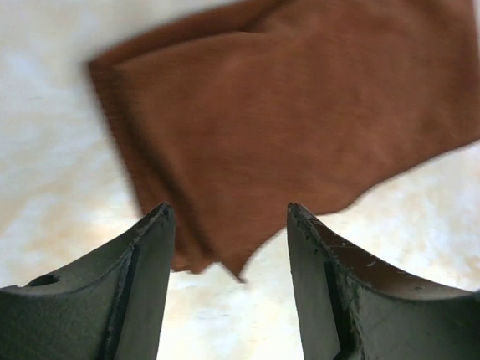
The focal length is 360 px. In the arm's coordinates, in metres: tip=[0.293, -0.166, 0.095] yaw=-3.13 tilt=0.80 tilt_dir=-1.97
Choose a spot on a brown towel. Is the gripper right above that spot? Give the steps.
Brown towel: at (282, 99)
Going straight down, the gripper lands at: (180, 179)
Error right in the picture ~ 0.070 m
Error up in the picture ~ 0.049 m
Picture right, in the arm's axes = (cos(yaw), sin(yaw)) = (cos(-3.13), sin(-3.13)) = (-1.000, -0.012)
Picture up, in the arm's axes = (-sin(yaw), cos(yaw)) = (0.012, -1.000)
Move = error right * picture right + error up * picture up = 0.070 * (-1.000, -0.012) + 0.049 * (0.012, -1.000) = (-0.069, -0.050) m
New position = tip + move = (0.293, -0.166) + (-0.069, -0.050) = (0.224, -0.216) m
Length of the move = sqrt((-0.069)**2 + (-0.050)**2) = 0.085 m
Lined up (within 0.02 m)? 0.085 >= 0.02, so no
